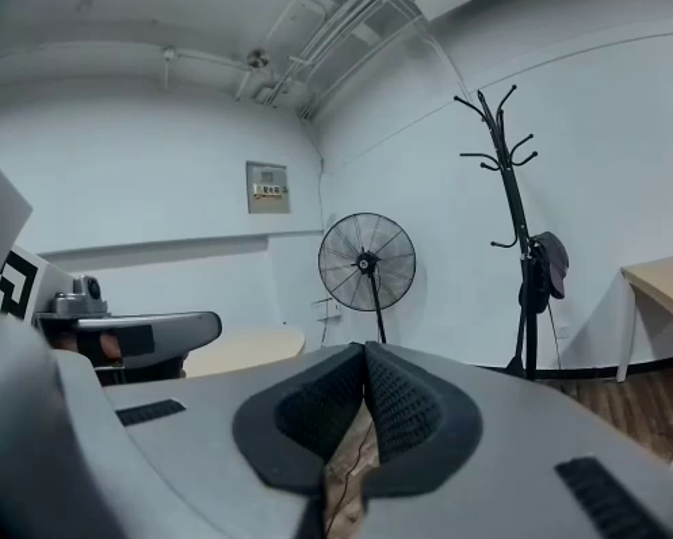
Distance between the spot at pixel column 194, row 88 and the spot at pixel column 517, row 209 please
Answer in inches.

~119.8 inches

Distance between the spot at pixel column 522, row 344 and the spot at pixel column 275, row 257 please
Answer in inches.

~85.2 inches

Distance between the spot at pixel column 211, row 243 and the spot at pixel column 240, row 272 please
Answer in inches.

~15.9 inches

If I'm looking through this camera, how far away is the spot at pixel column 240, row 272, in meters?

~2.037 meters

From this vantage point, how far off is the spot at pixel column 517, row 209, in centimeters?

~65.0 centimeters

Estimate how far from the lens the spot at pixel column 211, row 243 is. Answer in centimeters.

~187.9 centimeters

